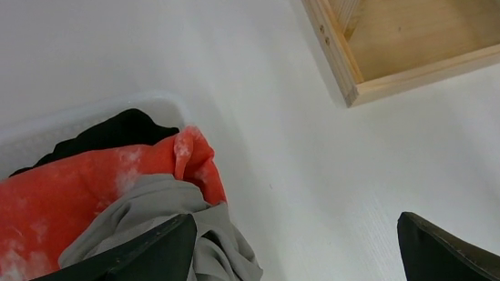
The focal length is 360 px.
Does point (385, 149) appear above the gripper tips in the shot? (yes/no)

Yes

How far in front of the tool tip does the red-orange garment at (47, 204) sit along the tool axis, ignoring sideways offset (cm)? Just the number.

11.2

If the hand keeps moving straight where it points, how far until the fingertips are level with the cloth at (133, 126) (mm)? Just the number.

204

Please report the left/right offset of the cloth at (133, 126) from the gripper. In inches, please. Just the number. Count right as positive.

-6.9

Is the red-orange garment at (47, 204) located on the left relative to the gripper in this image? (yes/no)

Yes

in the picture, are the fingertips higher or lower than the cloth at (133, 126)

Lower

